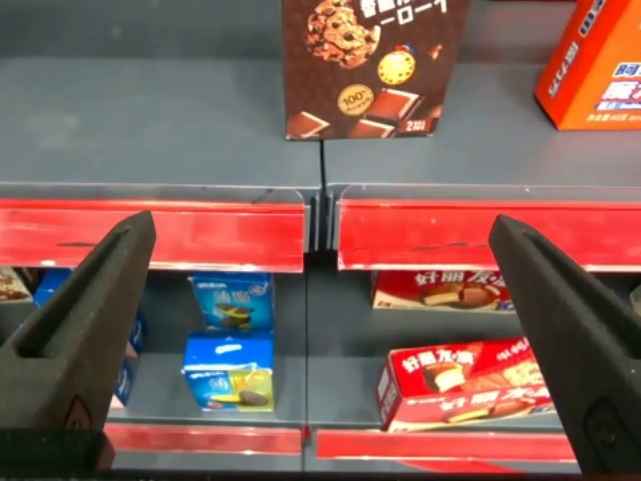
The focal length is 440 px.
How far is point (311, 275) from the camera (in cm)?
67.7
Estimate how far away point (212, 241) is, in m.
0.247
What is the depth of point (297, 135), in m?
0.260
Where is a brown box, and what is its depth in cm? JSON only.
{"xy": [369, 47], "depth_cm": 21.9}
